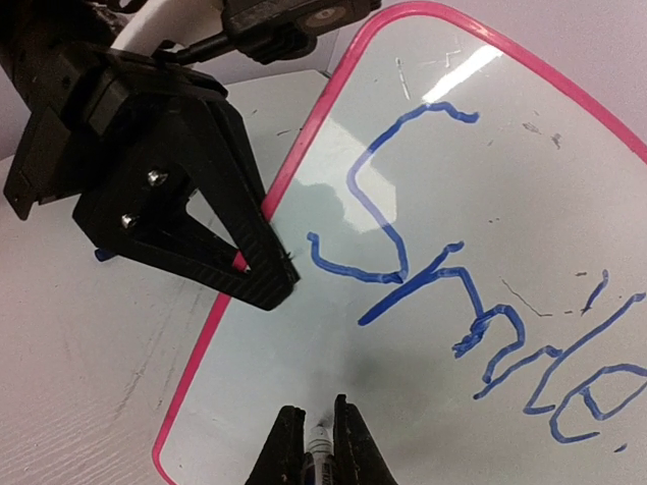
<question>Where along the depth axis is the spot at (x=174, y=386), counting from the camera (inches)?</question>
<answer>9.9 in</answer>
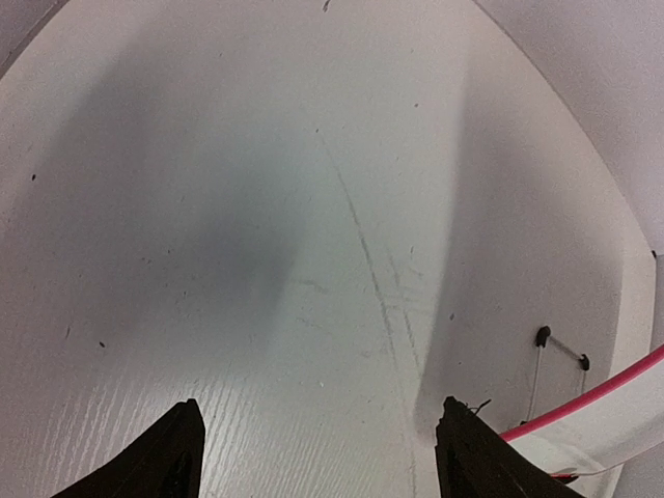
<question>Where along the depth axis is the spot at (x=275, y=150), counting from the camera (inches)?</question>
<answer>8.0 in</answer>
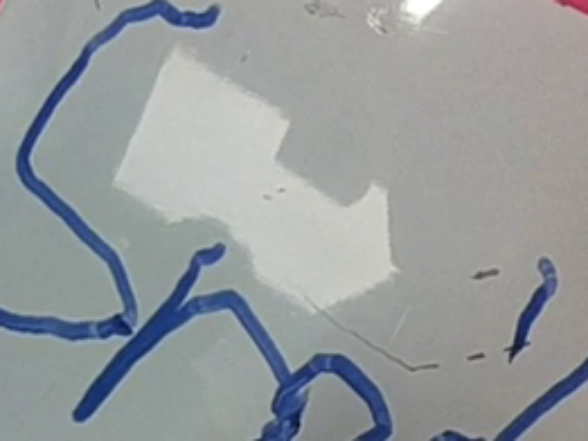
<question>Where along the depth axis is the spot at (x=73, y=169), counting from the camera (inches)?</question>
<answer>6.0 in</answer>
